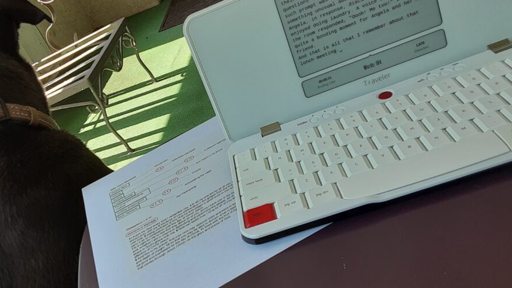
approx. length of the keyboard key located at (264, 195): 38 millimetres
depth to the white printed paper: 493 millimetres
